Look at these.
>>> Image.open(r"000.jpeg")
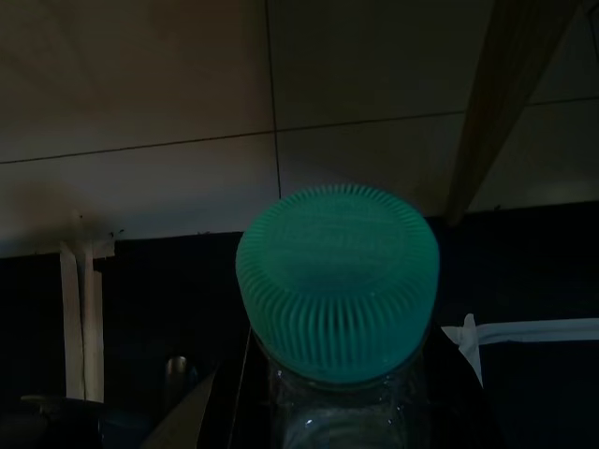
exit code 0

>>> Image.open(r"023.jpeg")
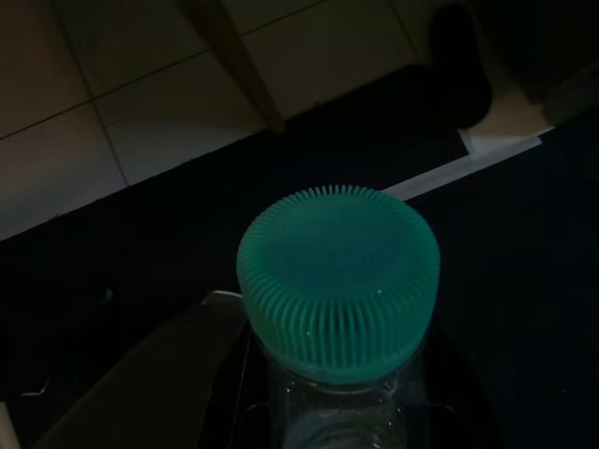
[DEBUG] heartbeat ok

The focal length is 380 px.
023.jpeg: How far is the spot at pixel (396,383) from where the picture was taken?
0.073 m
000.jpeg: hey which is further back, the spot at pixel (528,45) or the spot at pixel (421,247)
the spot at pixel (528,45)
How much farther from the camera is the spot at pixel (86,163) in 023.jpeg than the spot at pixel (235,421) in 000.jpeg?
0.567 m
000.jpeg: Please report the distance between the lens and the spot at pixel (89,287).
0.646 m
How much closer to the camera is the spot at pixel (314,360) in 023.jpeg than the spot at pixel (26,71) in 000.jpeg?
0.741 m
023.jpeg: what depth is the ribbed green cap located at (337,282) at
0.063 m
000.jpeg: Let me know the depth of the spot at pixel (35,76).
0.800 m
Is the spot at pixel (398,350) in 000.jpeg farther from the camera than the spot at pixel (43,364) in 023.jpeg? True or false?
false
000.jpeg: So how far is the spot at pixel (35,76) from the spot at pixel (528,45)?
0.937 m
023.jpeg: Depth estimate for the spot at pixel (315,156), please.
0.607 m
